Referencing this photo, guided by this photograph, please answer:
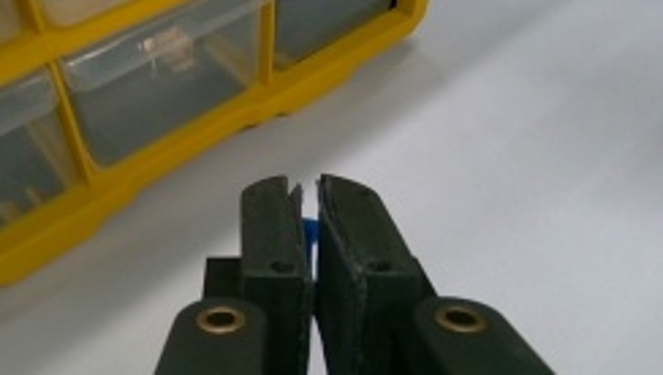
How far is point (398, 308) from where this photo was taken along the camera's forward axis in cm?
7.9

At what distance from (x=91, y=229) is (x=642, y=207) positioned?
0.986 ft

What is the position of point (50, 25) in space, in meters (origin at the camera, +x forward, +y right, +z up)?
(0.214, -0.109, 0.063)

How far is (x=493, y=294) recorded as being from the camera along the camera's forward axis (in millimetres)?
307

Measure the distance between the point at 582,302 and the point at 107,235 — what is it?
24.3 centimetres

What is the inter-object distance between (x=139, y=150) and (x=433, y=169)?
0.168 m

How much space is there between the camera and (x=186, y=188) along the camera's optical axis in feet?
1.063

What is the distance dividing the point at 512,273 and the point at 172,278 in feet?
0.567

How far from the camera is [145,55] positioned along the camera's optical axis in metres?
0.253

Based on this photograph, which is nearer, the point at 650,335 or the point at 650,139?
the point at 650,335

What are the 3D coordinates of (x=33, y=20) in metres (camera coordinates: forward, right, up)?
(0.208, -0.112, 0.063)

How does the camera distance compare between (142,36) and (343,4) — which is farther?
(343,4)

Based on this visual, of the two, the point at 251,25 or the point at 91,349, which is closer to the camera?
the point at 91,349

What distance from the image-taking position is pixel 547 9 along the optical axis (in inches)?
18.44

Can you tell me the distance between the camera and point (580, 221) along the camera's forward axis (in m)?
0.343

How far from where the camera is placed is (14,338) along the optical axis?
257 mm

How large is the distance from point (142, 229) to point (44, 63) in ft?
0.369

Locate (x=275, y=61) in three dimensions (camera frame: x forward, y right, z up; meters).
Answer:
(0.347, -0.034, 0.074)

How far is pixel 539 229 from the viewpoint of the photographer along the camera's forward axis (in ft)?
1.104

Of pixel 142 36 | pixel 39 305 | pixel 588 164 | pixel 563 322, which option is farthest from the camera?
pixel 588 164

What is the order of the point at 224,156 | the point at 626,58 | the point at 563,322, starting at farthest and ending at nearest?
the point at 626,58, the point at 224,156, the point at 563,322

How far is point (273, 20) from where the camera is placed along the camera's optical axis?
31.3cm

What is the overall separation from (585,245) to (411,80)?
0.147 m
